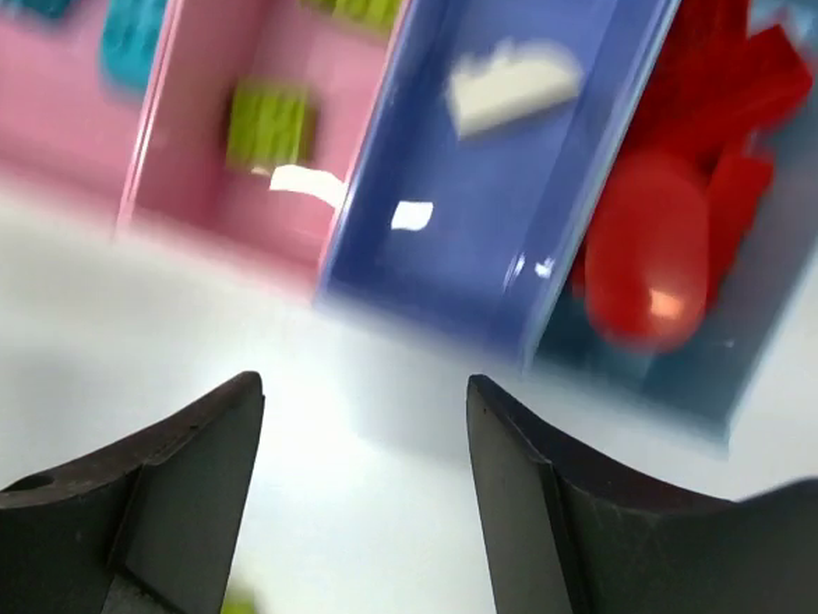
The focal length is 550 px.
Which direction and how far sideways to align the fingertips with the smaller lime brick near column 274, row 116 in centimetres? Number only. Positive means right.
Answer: -4.2
